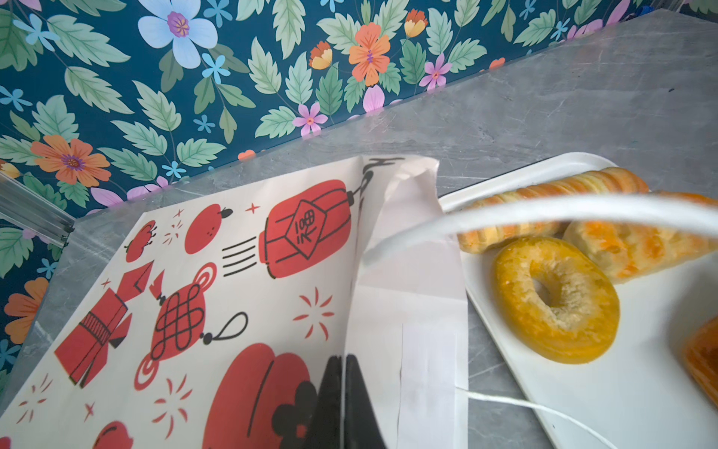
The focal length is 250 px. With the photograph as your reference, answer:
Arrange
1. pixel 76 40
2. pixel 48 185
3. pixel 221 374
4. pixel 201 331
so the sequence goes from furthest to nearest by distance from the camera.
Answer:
1. pixel 48 185
2. pixel 76 40
3. pixel 201 331
4. pixel 221 374

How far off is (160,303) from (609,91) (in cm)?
61.0

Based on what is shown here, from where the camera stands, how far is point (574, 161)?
11.95 inches

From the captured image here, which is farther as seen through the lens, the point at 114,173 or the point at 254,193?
the point at 114,173

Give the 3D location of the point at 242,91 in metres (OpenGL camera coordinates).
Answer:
(-0.160, 0.200, -0.392)

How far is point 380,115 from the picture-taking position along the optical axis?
433 mm

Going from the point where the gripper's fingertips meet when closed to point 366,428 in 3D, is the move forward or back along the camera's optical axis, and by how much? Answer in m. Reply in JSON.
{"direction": "back", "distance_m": 0.031}

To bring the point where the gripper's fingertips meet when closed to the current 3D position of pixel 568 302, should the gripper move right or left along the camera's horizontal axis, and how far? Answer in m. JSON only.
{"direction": "right", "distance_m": 0.177}

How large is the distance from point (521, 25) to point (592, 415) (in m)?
0.550

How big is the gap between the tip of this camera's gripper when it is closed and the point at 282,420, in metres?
0.045

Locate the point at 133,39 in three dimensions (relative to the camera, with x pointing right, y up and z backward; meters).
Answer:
(-0.265, 0.222, -0.314)

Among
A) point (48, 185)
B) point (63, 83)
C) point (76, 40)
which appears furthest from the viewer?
point (48, 185)

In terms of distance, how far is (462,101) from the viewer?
41.7 cm

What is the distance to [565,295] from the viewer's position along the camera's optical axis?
20.1 centimetres

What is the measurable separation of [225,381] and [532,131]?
1.451ft

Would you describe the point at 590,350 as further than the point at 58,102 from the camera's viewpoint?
No

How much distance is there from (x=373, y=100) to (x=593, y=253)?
38.0 centimetres

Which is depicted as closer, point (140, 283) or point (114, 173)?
point (140, 283)

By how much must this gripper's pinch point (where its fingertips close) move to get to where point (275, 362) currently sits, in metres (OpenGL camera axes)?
(-0.035, -0.013, -0.033)

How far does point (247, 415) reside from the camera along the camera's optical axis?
0.395 ft

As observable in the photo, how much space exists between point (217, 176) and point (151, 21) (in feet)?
0.633

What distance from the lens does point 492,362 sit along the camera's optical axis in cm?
21.4

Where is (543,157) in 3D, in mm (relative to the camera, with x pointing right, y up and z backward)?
(257, 85, -323)

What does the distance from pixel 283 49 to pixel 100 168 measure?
1.132 feet

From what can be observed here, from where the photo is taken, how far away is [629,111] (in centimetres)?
34.0

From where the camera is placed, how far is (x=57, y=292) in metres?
0.343

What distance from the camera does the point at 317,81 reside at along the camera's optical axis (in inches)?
16.25
